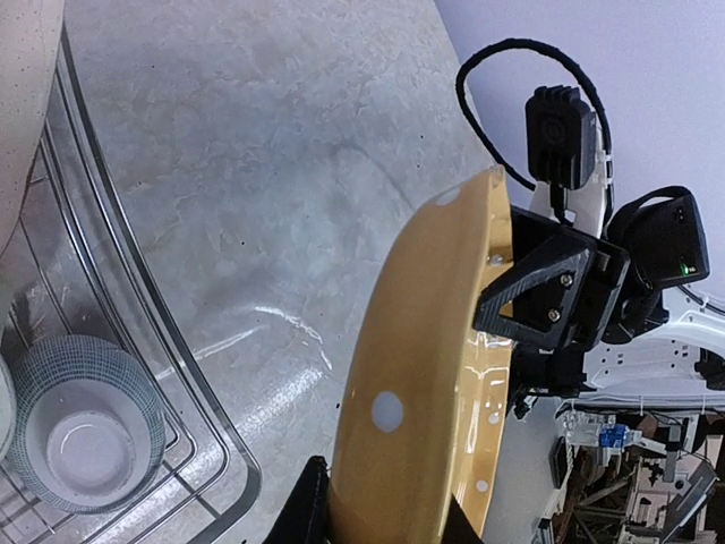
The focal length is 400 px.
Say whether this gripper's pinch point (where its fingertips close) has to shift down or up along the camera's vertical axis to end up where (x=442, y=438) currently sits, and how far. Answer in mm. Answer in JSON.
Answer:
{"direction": "up", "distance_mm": 23}

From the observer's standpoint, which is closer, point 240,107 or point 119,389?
point 119,389

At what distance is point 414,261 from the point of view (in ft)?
0.271

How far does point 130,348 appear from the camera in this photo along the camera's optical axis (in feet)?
0.801

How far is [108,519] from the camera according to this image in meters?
0.208

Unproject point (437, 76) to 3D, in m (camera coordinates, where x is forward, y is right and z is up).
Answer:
(0.568, 0.116, 0.306)

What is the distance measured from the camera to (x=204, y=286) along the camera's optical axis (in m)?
0.291

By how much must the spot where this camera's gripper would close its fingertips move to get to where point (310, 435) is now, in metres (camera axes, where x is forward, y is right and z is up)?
(0.256, -0.050, -0.101)

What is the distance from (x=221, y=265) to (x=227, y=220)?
0.037 m

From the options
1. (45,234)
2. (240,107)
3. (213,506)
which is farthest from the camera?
(240,107)

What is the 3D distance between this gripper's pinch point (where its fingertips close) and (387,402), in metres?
0.037

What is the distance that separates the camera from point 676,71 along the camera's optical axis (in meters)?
0.455

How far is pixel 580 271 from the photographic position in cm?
18.7

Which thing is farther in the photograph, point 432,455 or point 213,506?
point 213,506

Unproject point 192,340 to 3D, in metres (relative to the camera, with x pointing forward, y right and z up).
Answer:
(0.279, -0.129, -0.051)

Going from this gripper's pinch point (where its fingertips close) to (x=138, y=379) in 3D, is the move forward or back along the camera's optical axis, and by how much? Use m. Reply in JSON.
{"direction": "forward", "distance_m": 0.106}

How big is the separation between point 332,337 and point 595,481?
3.957m

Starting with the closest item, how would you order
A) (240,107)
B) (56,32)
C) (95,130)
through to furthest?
(56,32)
(95,130)
(240,107)

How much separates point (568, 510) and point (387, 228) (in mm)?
3711

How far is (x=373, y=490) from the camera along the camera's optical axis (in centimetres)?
6.4

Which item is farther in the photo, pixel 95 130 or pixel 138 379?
pixel 95 130

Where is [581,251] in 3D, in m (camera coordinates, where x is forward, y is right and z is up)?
(0.182, 0.110, 0.011)

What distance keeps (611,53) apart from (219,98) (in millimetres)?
622

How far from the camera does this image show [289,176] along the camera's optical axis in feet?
1.172

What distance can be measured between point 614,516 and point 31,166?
414.5 centimetres

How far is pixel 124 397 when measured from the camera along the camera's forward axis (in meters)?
0.181

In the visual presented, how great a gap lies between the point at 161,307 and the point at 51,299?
82mm
